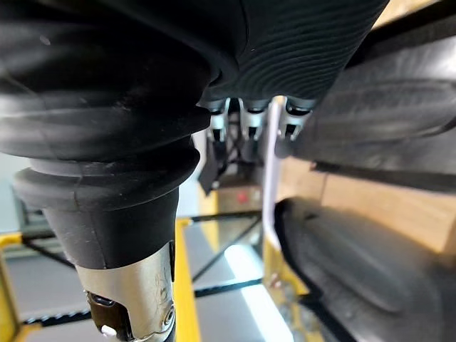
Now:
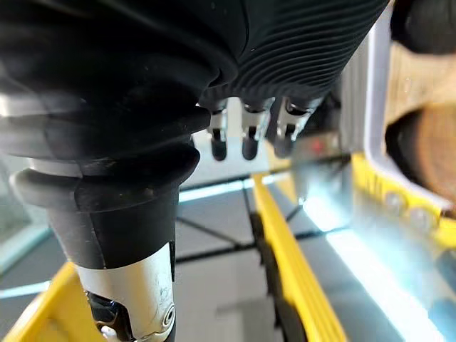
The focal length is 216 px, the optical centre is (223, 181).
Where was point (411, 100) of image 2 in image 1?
[293, 187]
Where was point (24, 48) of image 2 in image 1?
on the gripper
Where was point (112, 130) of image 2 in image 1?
on the gripper
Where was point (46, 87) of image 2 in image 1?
on the gripper
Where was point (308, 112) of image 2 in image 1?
on the gripper
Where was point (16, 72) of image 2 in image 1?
on the gripper
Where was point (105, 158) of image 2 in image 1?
on the gripper
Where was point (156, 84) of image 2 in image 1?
on the gripper
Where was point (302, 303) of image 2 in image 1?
out of view
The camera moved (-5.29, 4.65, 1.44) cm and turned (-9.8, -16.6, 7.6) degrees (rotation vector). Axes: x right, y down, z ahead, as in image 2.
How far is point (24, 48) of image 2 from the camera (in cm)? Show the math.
Match in image 1: it moves with the camera, so can't triangulate
Depth ≈ 4.0 cm
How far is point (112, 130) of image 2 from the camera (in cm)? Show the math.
Match in image 1: it moves with the camera, so can't triangulate
Depth ≈ 5.2 cm
